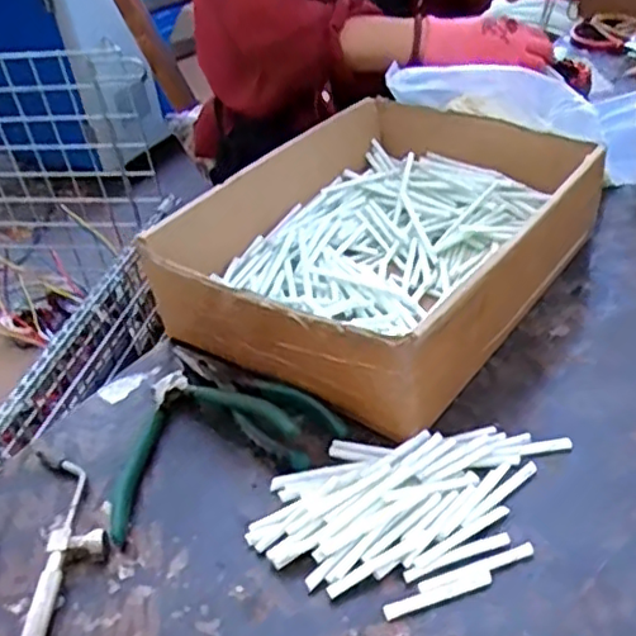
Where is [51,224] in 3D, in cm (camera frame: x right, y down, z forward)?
(-51.6, -18.0, 141.3)

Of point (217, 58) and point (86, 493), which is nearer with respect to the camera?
point (86, 493)

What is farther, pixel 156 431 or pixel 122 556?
pixel 156 431

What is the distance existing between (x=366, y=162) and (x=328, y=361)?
1.018 feet

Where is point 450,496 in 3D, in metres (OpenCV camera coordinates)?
(0.078, 0.104, 0.421)

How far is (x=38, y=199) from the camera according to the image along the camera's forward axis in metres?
1.319

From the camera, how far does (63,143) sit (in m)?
1.188

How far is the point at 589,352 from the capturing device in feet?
1.709

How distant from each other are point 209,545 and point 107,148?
3.304 feet

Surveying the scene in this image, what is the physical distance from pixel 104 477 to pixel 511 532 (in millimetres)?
256

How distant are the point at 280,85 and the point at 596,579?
74.5cm

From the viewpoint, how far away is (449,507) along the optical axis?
0.415 metres

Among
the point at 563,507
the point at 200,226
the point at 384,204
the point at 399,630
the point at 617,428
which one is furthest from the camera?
the point at 384,204

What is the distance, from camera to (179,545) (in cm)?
42.5

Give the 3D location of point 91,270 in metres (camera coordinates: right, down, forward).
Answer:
(-0.428, -0.090, 1.382)

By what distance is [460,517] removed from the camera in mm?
412

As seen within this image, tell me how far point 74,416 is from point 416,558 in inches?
10.50

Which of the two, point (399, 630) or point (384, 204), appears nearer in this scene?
point (399, 630)

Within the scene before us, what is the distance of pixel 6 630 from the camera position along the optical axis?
39.3 centimetres

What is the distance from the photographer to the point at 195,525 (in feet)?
1.420

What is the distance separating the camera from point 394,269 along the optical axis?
608 millimetres

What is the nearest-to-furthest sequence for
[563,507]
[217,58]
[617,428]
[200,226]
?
1. [563,507]
2. [617,428]
3. [200,226]
4. [217,58]

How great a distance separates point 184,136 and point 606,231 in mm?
739
